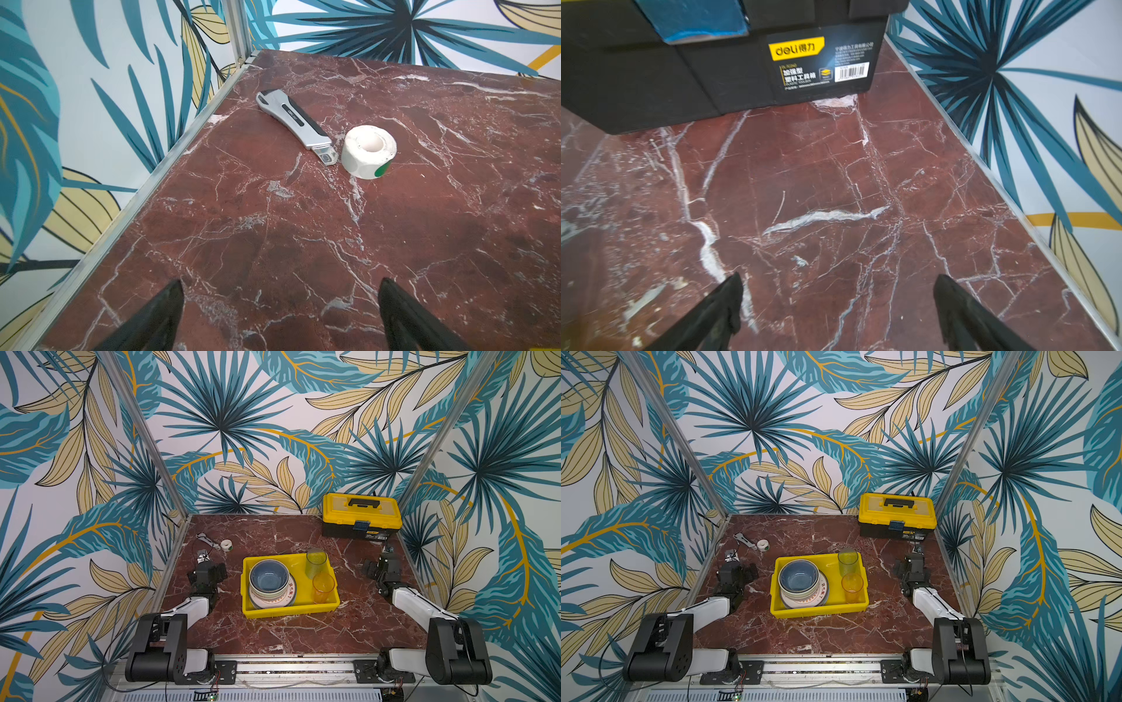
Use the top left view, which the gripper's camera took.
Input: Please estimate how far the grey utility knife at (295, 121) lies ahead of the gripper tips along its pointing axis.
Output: 20.0 centimeters
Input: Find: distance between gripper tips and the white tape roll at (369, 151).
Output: 18.1 centimeters
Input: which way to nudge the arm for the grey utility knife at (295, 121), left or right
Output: right
